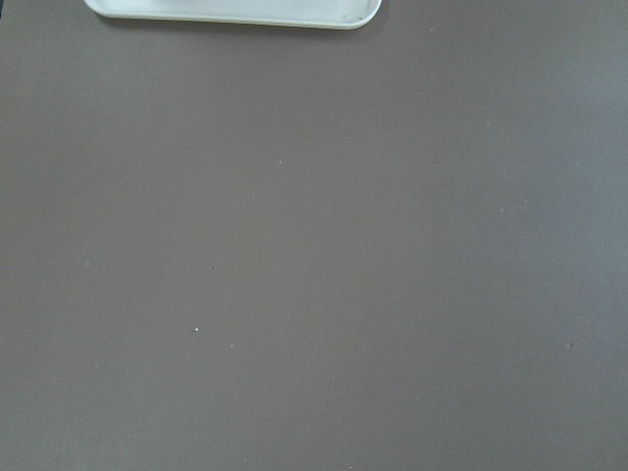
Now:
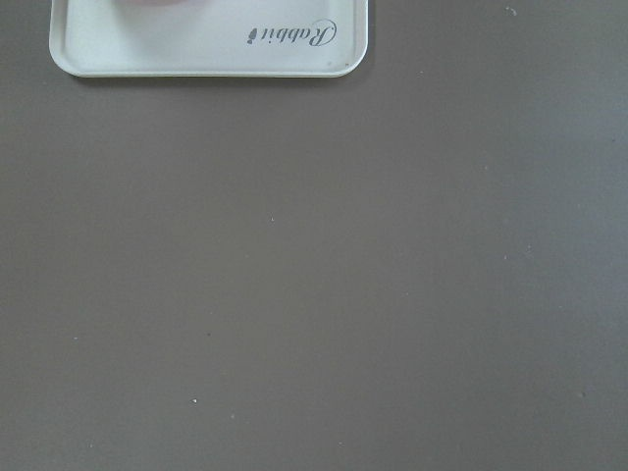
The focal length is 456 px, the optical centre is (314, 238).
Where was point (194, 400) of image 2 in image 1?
[196, 329]
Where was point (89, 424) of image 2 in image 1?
[95, 345]
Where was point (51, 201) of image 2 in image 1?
[71, 133]
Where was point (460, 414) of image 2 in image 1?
[450, 357]
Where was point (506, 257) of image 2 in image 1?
[504, 210]
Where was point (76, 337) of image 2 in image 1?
[87, 262]
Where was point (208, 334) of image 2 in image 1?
[213, 266]
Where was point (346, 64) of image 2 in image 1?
[360, 17]
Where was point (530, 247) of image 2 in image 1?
[527, 202]
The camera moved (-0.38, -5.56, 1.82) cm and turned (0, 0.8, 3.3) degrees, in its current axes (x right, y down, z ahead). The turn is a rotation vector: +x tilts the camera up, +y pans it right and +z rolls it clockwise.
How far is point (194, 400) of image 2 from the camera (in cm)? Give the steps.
Same point in image 1: (196, 329)
Lens distortion: small
Without the rotation = (196, 329) rotated by (0, -0.8, -3.3) degrees = (195, 336)
Parallax in y = 336 − 400 = -64 px
Pixels from centre = 336 − 238 = 98 px
Depth = (focal length × move down − pixels from centre × move ahead) / parallax = (456 × (-5.56) − 98 × 1.82) / (-64) = (-2535.36 − 178.36) / (-64) = -2713.72 / (-64) = 42.4 cm
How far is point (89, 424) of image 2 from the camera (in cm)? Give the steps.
Same point in image 1: (95, 345)
Lens distortion: small
Without the rotation = (95, 345) rotated by (0, -0.8, -3.3) degrees = (94, 358)
Parallax in y = 358 − 424 = -66 px
Pixels from centre = 358 − 238 = 120 px
Depth = (focal length × move down − pixels from centre × move ahead) / parallax = (456 × (-5.56) − 120 × 1.82) / (-66) = (-2535.36 − 218.4) / (-66) = -2753.76 / (-66) = 41.7 cm
